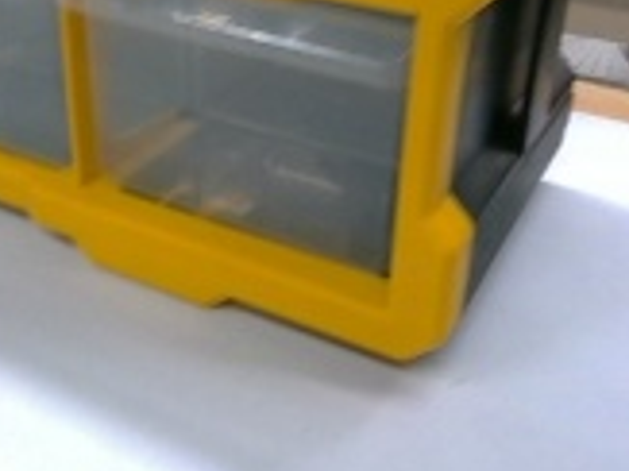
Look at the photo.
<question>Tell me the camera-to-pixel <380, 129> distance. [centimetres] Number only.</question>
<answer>22.9</answer>
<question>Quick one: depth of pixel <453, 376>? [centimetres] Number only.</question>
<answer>25.2</answer>
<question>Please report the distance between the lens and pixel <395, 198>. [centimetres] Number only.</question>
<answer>23.4</answer>
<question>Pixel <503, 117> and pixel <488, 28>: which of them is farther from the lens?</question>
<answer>pixel <503, 117></answer>
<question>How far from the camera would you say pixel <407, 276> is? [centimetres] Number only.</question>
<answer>23.0</answer>
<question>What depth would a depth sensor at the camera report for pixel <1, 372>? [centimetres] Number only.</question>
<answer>24.5</answer>
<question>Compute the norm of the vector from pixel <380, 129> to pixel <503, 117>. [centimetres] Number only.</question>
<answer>5.9</answer>
